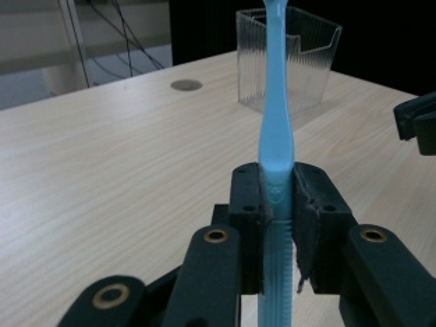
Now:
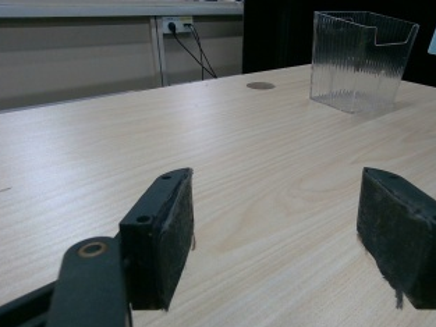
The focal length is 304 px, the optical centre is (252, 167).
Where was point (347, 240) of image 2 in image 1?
hidden
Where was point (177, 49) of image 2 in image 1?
[94, 18]
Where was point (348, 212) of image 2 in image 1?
hidden
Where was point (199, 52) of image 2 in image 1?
[121, 21]
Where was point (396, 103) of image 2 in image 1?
[323, 103]
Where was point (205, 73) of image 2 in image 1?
[130, 46]
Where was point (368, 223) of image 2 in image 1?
on the gripper
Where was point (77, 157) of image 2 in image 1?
out of view
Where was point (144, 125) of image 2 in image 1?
[50, 156]
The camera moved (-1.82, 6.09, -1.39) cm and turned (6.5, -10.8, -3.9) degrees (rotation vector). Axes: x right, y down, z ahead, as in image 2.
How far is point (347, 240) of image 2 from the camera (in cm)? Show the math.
In image 1: hidden, so can't triangulate
Depth by eye ≈ 19.3 cm
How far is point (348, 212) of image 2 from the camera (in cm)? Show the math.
In image 1: hidden, so can't triangulate
Depth by eye ≈ 21.8 cm
